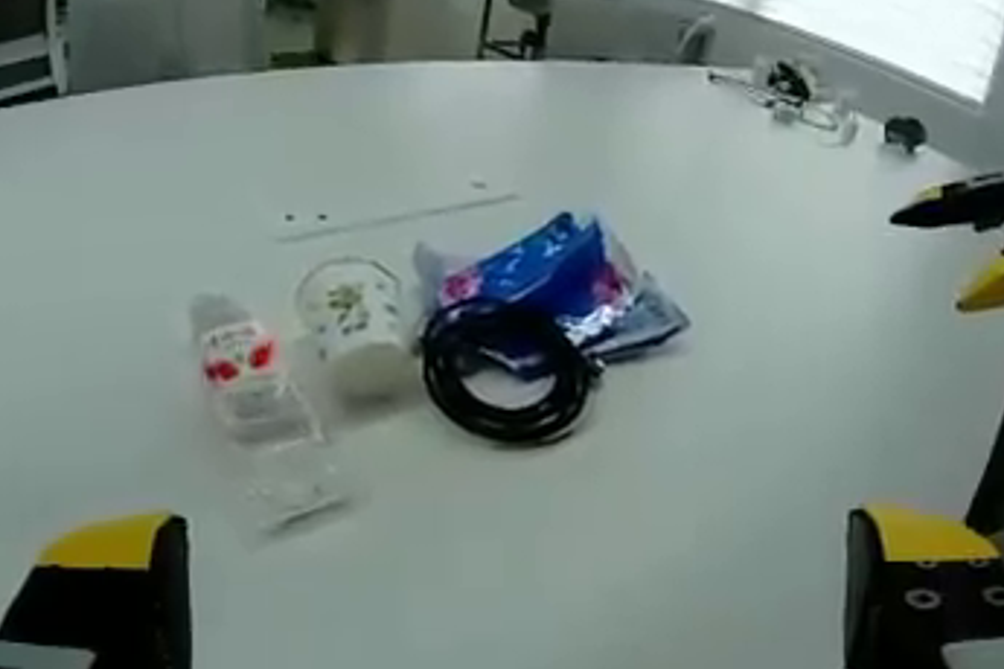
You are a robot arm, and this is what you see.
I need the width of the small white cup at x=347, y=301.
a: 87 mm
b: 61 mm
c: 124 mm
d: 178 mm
b: 61 mm
